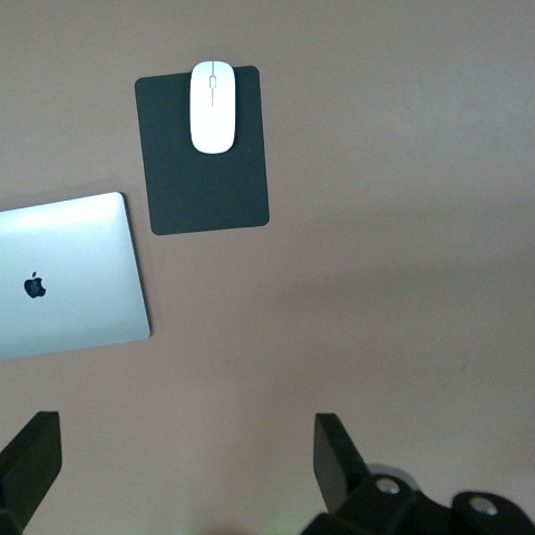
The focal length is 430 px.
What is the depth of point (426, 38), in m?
0.550
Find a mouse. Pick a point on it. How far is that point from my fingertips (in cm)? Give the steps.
Where the fingertips would meet: at (187, 435), depth ≈ 16.4 cm
Mouse: at (212, 110), depth ≈ 55.1 cm
Forward = object depth - fingertip depth = 55.1 - 16.4 = 38.7 cm
Right of the fingertips ≈ 0.8 cm
Down from the fingertips ≈ -26.8 cm
Straight-line distance = √(forward² + right² + down²) = √(38.7² + 0.8² + (-26.8)²) = 47.1 cm
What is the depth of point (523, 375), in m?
0.632
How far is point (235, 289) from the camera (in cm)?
61.8
